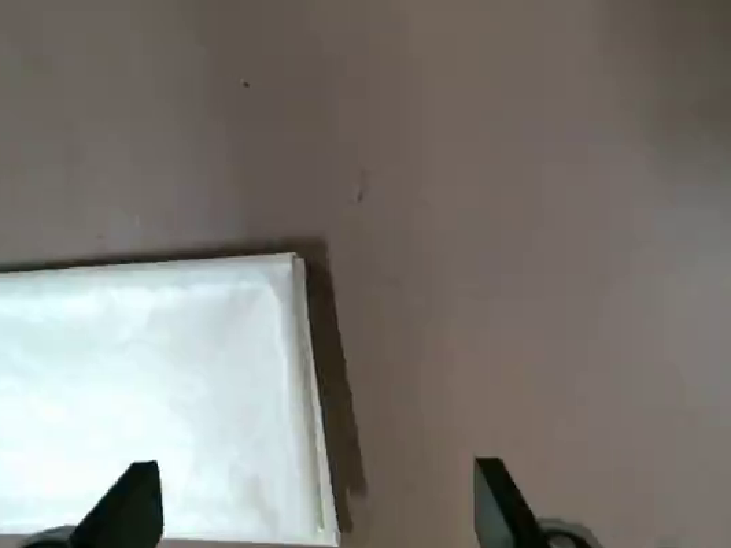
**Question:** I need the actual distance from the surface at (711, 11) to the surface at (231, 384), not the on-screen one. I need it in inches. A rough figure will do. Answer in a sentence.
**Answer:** My estimate is 15 in.

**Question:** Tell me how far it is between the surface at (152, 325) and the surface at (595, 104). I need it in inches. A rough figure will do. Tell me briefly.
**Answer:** Best guess: 13 in.

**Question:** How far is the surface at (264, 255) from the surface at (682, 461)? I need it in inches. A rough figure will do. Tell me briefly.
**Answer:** About 13 in apart.

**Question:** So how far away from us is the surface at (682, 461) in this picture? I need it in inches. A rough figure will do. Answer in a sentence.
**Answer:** The camera is 15 in from the surface at (682, 461).

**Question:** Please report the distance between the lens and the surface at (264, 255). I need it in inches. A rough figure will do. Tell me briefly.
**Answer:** About 14 in.

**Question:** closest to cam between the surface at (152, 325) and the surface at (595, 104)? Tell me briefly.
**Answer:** Going with the surface at (595, 104).

